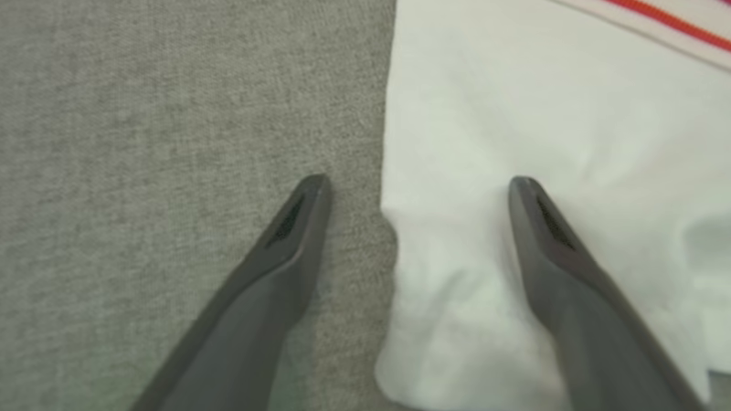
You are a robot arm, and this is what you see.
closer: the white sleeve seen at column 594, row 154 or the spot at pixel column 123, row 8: The white sleeve seen at column 594, row 154
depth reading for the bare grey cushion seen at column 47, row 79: 0.116 m
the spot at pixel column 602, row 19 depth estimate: 0.112 m
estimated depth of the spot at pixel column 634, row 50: 0.109 m
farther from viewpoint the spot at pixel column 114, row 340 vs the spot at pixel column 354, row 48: The spot at pixel column 354, row 48
